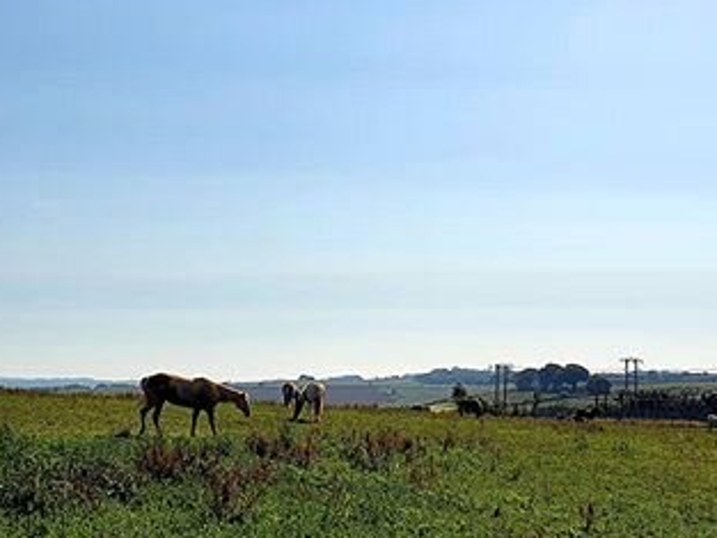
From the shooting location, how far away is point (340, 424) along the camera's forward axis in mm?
33226

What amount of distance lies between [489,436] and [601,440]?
384 cm

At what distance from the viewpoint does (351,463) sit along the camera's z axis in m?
24.2

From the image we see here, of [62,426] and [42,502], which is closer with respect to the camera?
[42,502]

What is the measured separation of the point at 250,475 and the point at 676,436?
22058 millimetres

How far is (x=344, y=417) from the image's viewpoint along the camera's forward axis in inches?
1459

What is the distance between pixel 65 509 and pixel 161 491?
6.77ft

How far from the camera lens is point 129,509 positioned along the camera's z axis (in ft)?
58.9

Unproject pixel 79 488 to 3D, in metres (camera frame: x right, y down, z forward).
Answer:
(-4.80, 3.80, 18.39)

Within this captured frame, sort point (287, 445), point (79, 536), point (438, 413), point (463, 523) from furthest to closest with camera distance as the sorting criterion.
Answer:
point (438, 413) > point (287, 445) > point (463, 523) > point (79, 536)

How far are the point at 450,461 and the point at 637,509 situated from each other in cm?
505

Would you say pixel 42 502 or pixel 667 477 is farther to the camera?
pixel 667 477

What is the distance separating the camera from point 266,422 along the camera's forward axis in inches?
1267

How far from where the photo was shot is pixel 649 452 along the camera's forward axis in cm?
3170

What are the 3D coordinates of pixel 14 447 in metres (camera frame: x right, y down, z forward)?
(-6.53, 3.43, 20.47)

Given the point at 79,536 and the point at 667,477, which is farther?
the point at 667,477

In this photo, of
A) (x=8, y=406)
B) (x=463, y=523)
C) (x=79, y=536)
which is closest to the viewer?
(x=79, y=536)

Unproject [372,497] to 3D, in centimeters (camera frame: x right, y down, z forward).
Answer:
(27, 450, 2069)

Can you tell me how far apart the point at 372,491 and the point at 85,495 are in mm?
5887

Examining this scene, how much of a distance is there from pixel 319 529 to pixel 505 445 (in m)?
13.8

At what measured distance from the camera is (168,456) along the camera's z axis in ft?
67.6

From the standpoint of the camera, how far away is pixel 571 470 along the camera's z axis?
87.9ft

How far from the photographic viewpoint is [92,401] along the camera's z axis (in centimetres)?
3670
